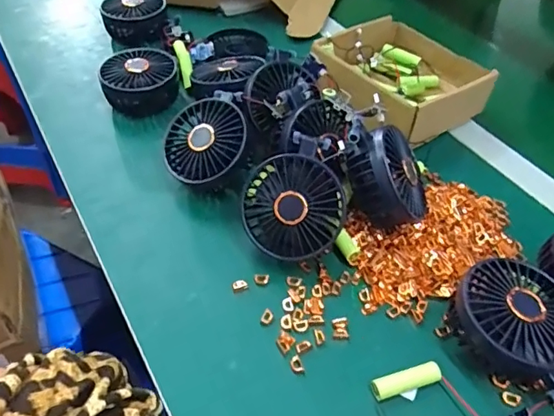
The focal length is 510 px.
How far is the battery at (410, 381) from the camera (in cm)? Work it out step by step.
Endpoints: (372, 392), (441, 370)
Physical size ≈ 5.2 cm
Apparent size = √((441 − 372)² + (392 − 370)²) = 72 px
Distance from the camera = focal length × physical size ÷ apparent size = 510 × 5.2 ÷ 72 = 36.8 cm
